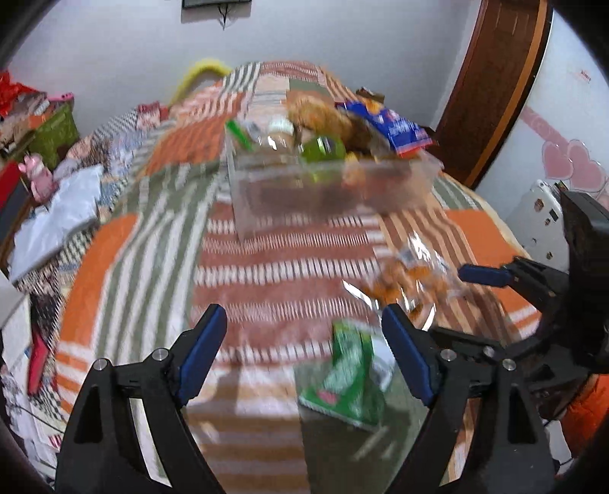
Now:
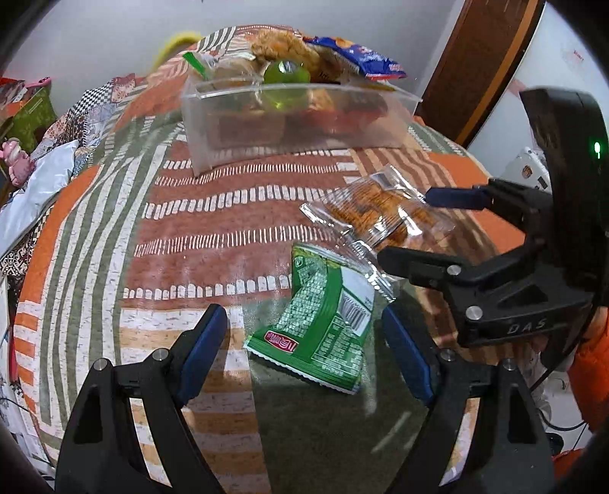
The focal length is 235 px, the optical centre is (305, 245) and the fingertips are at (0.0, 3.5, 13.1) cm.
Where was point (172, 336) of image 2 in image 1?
[233, 389]
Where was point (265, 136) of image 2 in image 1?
[302, 205]
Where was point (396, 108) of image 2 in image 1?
[420, 171]
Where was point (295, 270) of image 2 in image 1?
[336, 341]
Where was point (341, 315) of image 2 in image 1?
[371, 377]
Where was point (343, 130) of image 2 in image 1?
[371, 198]
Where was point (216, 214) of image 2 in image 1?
[265, 286]
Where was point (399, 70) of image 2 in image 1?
[424, 137]
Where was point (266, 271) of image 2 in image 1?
[312, 338]
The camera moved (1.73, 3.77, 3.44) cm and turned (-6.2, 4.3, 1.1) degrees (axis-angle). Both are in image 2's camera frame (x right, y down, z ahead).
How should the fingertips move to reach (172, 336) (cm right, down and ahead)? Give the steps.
In image 1: (233, 389)
Lens distortion: too large to triangulate
Depth by eye ≈ 11.4 cm
Right of the camera ≈ -7.8 cm
Down from the camera ≈ 5.3 cm
From the fingertips = (right, down, depth) - fingertips = (-7.8, 5.3, 11.4) - (0.0, 3.5, 13.1) = (-7.8, 1.8, -1.7) cm
Between the fingers? no
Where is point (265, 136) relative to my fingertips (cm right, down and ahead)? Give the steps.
In image 1: (302, 205)
Lens distortion: too large to triangulate
Depth by eye ≈ 19.4 cm
Right of the camera ≈ -3.7 cm
Down from the camera ≈ -9.9 cm
From the fingertips = (right, down, depth) - fingertips = (-3.7, -9.9, 19.4) - (0.0, 3.5, 13.1) = (-3.7, -13.4, 6.3) cm
Between the fingers? no
